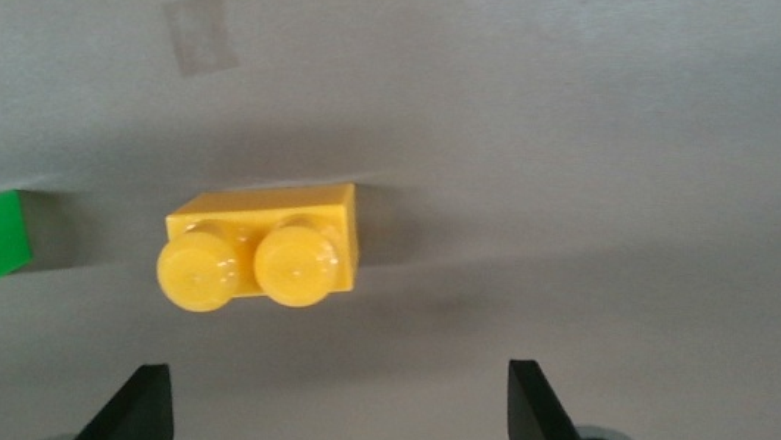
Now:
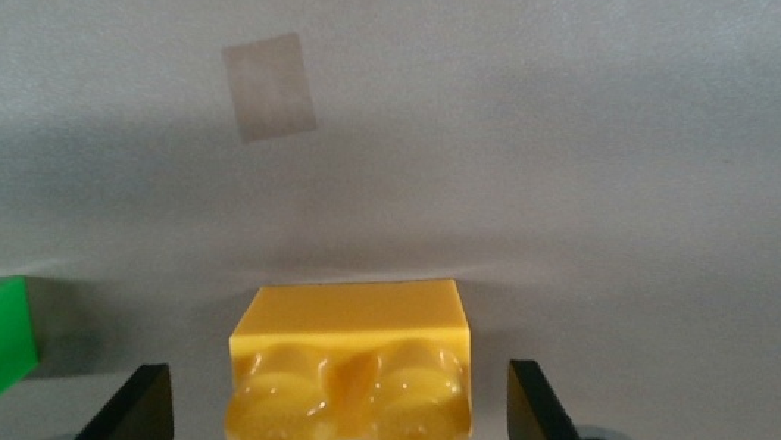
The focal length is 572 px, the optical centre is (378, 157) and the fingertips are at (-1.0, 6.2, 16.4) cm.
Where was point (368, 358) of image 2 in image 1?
[268, 229]
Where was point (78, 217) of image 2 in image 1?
[58, 141]
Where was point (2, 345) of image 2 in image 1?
[2, 239]
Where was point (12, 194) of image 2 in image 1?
[5, 125]
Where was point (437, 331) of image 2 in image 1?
[321, 208]
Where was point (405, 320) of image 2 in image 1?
[299, 203]
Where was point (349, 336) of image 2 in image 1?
[255, 214]
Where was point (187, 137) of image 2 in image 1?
[139, 75]
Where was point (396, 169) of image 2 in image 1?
[303, 97]
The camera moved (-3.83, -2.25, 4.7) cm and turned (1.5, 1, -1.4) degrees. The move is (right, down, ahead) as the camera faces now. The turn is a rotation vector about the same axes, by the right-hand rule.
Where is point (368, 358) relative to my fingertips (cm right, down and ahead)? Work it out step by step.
In image 1: (268, 229)
Lens distortion: small
Without the rotation = (268, 229) rotated by (-1.5, -1, 1.4) degrees = (255, 242)
Disparity in y = 242 − 358 = -116 px
Pixels from centre = 242 − 157 = 85 px
Depth = (focal length × move down − pixels from centre × move ahead) ÷ disparity = (572 × (-2.25) − 85 × 4.7) ÷ (-116) = (-1287 − 399.5) ÷ (-116) = -1686.5 ÷ (-116) = 14.5 cm
Right of the camera = (x − centre x) × depth ÷ focal length = (368 − 378) × 14.5 ÷ 572 = -0.3 cm
Down from the camera = (y − centre y) × depth ÷ focal length = (358 − 157) × 14.5 ÷ 572 = 5.1 cm
Offset = (right, down, depth) − fingertips = (-0.3, 5.1, 14.5) − (-1.0, 6.2, 16.4) = (0.7, -1.1, -1.9) cm
Between the fingers? maybe
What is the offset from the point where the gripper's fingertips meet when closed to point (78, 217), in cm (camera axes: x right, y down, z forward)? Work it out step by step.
In image 1: (58, 141)
Lens distortion: small
Without the rotation = (58, 141) rotated by (-1.5, -1, 1.4) degrees = (45, 148)
Disparity in y = 148 − 217 = -69 px
Pixels from centre = 148 − 157 = -9 px
Depth = (focal length × move down − pixels from centre × move ahead) ÷ disparity = (572 × (-2.25) − (-9) × 4.7) ÷ (-69) = (-1287 − (-42.3)) ÷ (-69) = -1244.7 ÷ (-69) = 18.0 cm
Right of the camera = (x − centre x) × depth ÷ focal length = (78 − 378) × 18.0 ÷ 572 = -9.4 cm
Down from the camera = (y − centre y) × depth ÷ focal length = (217 − 157) × 18.0 ÷ 572 = 1.9 cm
Offset = (right, down, depth) − fingertips = (-9.4, 1.9, 18.0) − (-1.0, 6.2, 16.4) = (-8.4, -4.3, 1.6) cm
Between the fingers? no
